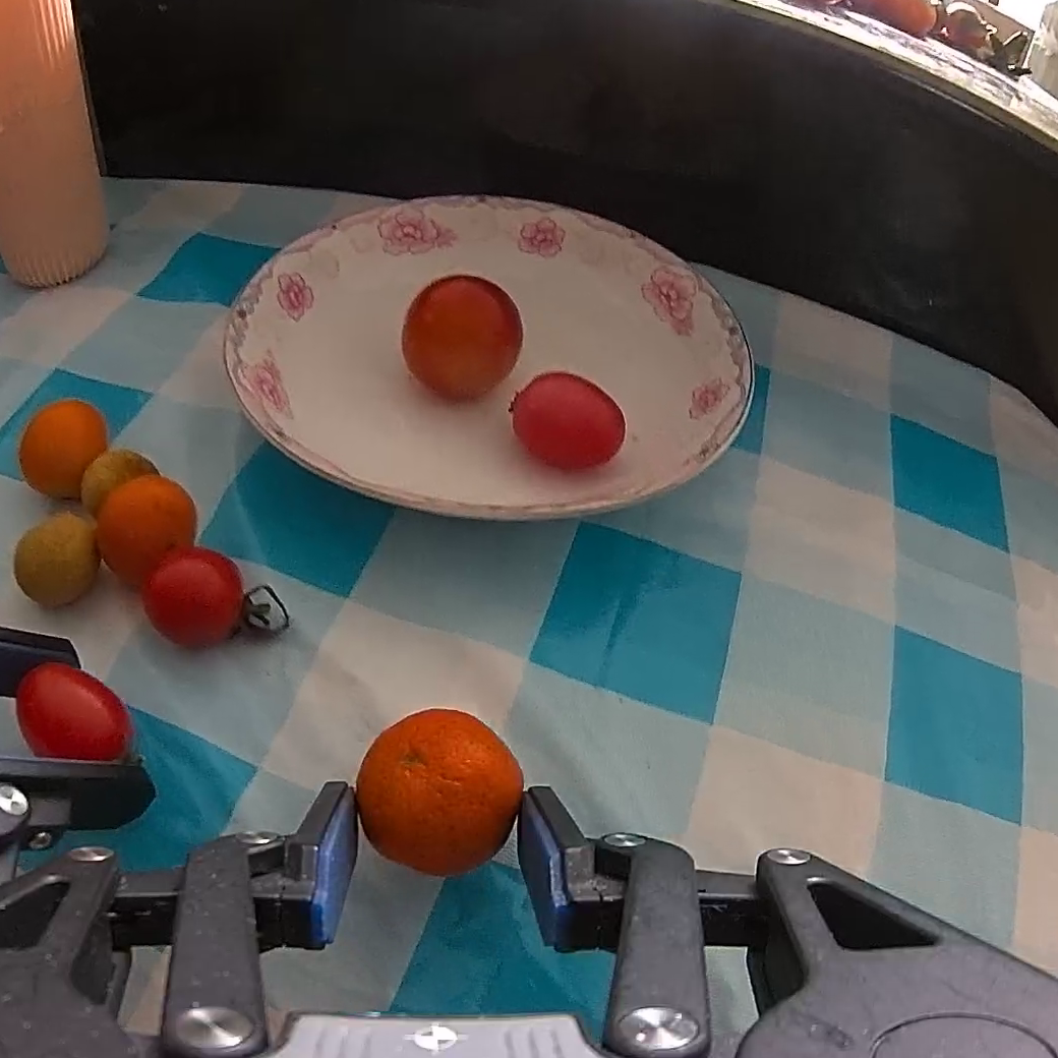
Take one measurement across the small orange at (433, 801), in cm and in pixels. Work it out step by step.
Physical span: about 3.1 cm
Endpoints: (406, 866), (471, 714)
Span in the image = sqrt((471 - 406)^2 + (866 - 714)^2) = 165 px
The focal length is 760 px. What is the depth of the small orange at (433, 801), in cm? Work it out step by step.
Distance from the camera = focal length * physical span / span in the image = 760 * 3.1 / 165 = 14.3 cm
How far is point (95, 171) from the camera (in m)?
0.275
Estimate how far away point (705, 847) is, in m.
0.177
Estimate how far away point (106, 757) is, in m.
0.159
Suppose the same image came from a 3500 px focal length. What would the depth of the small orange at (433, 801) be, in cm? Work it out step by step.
Distance from the camera = focal length * physical span / span in the image = 3500 * 3.1 / 165 = 65.8 cm
